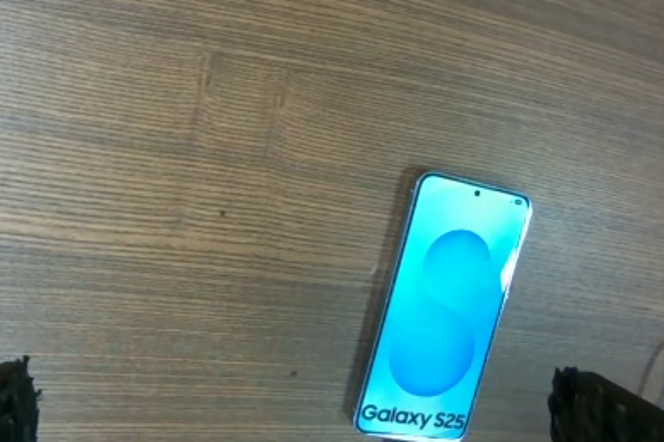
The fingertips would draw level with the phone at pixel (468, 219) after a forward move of one hundred ninety millimetres.
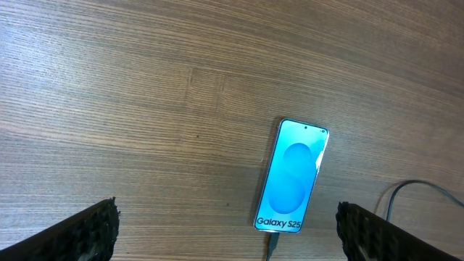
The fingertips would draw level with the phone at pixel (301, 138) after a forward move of one hundred eighty-nine millimetres.
